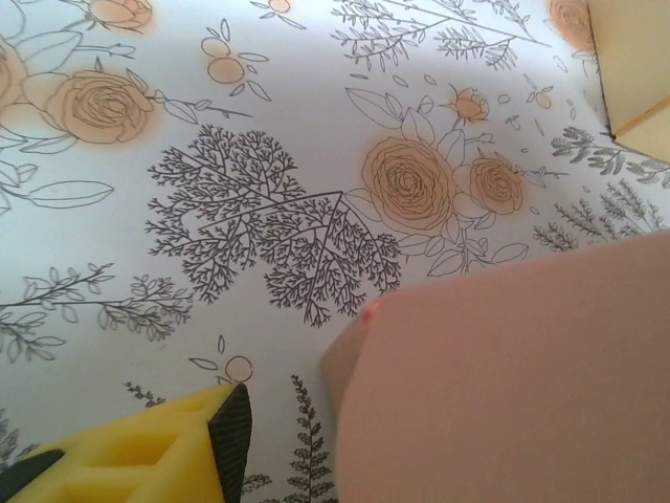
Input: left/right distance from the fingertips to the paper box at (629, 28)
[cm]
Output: Right by 14.9 centimetres.
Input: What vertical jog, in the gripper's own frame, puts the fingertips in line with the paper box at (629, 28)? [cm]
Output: Up by 8.4 centimetres.
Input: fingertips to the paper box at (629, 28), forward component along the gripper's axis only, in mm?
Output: Approx. 171 millimetres.
